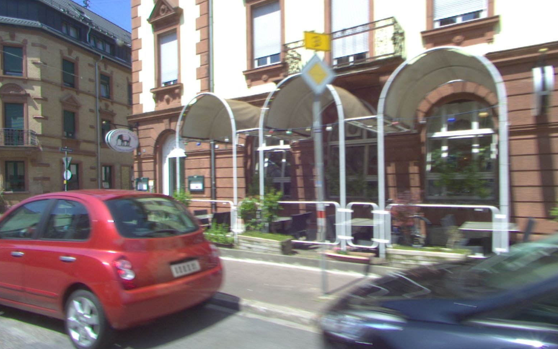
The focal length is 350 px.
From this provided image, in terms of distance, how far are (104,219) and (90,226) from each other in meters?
0.88

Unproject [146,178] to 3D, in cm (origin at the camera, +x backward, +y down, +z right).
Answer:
(-1369, 17, -501)

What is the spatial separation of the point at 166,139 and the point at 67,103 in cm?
1562

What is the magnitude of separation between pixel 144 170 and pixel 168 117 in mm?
2339

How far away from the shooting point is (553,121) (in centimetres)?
685

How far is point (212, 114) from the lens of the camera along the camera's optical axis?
32.2 ft

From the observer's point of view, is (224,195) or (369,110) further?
(224,195)

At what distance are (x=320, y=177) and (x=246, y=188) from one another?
2.67 meters

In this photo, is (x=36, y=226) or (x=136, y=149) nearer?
(x=36, y=226)

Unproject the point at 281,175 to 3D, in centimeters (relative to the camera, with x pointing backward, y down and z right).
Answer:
(-1086, 2, 10)

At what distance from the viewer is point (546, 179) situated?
689cm

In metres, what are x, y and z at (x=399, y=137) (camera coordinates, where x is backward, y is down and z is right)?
(-8.53, -0.87, 2.93)

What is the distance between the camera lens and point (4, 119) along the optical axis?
22.4 metres

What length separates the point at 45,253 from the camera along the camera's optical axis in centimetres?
370

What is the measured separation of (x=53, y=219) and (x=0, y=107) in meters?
23.9

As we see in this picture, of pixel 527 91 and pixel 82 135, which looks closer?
pixel 527 91

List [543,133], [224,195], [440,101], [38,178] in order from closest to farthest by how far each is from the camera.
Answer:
[543,133], [440,101], [224,195], [38,178]

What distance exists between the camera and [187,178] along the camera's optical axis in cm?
1250

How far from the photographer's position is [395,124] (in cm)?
689

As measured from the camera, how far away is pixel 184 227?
14.3ft

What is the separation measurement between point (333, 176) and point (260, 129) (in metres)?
2.68

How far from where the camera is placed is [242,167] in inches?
446

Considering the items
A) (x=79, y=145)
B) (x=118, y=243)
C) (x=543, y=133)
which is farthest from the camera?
(x=79, y=145)
